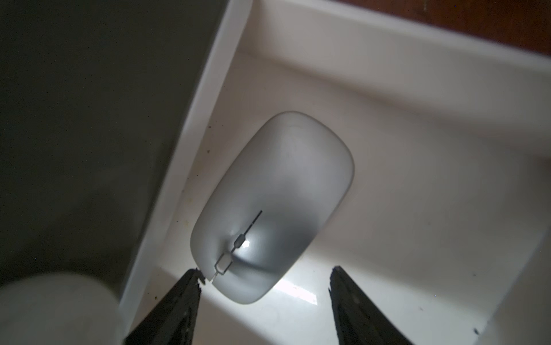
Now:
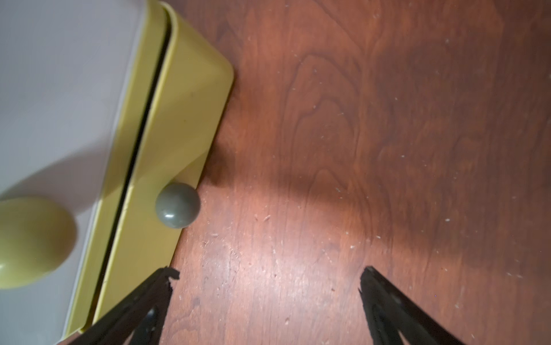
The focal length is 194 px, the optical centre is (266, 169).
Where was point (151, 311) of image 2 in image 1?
on the gripper
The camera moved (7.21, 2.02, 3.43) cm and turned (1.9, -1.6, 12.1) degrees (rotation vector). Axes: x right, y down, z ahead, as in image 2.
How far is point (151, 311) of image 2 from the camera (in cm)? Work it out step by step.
In image 1: it moves with the camera, so can't triangulate
Depth by eye ≈ 8.3 cm
